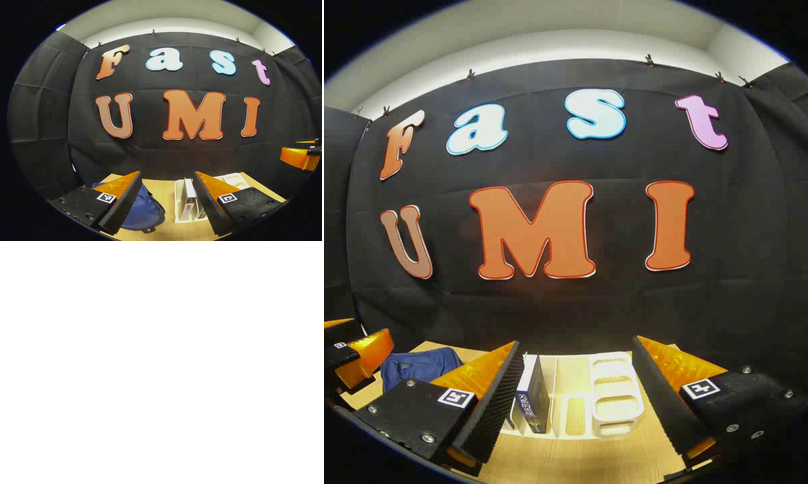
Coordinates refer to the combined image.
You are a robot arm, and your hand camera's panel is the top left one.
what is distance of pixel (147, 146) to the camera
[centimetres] 68.6 centimetres.
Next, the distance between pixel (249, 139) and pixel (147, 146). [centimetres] 77.7 centimetres.
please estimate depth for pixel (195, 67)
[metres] 0.613 metres.
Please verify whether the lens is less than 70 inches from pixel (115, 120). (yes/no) Yes.
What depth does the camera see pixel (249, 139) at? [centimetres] 61.0 centimetres.
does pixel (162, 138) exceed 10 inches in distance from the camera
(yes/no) Yes.
